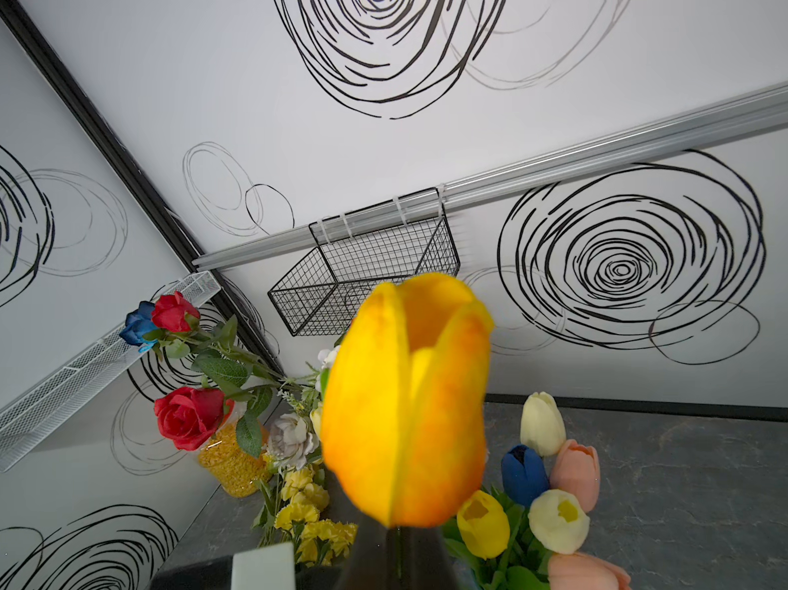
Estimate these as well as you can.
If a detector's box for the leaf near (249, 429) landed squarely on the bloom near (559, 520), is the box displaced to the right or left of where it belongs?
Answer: Right
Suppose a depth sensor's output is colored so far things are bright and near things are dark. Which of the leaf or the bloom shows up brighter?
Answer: The leaf
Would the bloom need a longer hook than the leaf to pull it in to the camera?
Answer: No
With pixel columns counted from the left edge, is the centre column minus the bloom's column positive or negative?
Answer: Negative
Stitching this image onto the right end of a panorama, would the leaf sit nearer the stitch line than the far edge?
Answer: Yes
